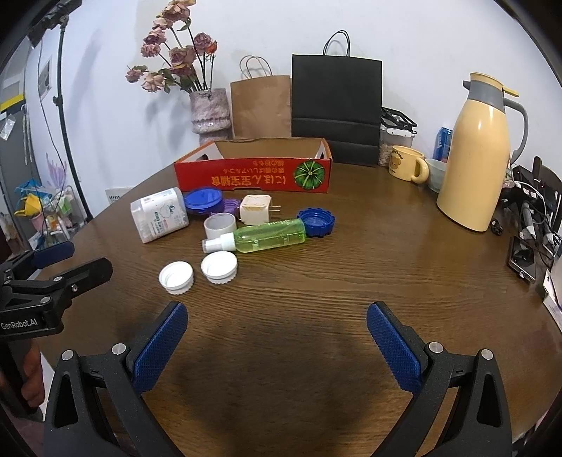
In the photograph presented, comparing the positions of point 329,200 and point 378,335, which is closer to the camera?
point 378,335

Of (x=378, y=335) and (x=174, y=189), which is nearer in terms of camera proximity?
(x=378, y=335)

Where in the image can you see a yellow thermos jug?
[478,158]

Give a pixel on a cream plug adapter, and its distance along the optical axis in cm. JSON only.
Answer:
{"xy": [256, 209], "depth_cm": 30.7}

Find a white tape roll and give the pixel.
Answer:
(220, 225)

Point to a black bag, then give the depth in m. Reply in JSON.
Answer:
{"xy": [336, 109], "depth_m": 0.499}

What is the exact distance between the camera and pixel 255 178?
1.333ft

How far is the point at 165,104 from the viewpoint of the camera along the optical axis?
0.668 meters

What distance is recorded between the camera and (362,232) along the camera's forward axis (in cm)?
30.3

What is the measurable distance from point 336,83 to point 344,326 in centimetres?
57.7

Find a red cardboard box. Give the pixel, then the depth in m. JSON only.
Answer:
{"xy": [253, 176], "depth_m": 0.404}

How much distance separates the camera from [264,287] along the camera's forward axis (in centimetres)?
22.7

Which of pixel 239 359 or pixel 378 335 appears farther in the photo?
pixel 239 359

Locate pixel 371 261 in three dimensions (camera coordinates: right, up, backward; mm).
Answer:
(117, -28, -252)

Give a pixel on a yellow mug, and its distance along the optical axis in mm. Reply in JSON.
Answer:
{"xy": [407, 168], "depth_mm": 463}

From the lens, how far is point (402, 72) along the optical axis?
0.445 m

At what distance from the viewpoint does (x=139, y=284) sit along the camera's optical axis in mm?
227

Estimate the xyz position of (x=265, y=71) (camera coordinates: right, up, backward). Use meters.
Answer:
(-0.040, 0.545, -0.552)

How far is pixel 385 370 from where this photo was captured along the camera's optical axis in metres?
0.141

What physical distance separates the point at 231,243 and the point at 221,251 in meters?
0.016

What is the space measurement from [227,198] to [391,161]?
43.6cm

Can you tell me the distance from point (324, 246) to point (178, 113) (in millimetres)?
796

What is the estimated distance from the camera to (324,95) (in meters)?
0.485
